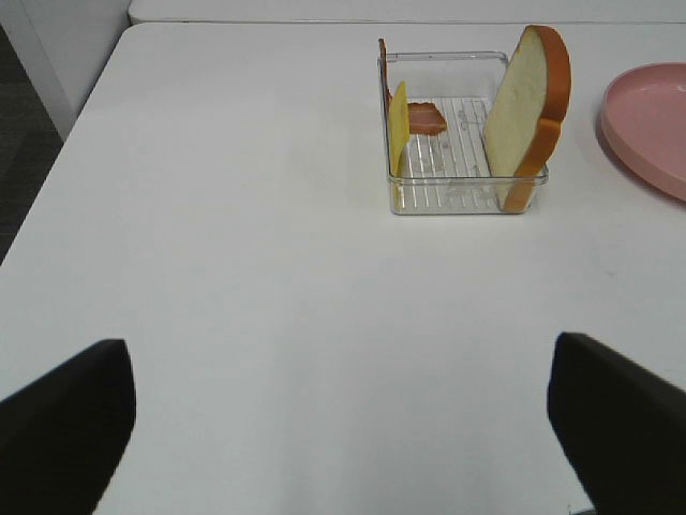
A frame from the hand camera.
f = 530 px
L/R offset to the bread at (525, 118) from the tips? Should be 6.1in right.
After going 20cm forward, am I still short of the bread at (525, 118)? Yes
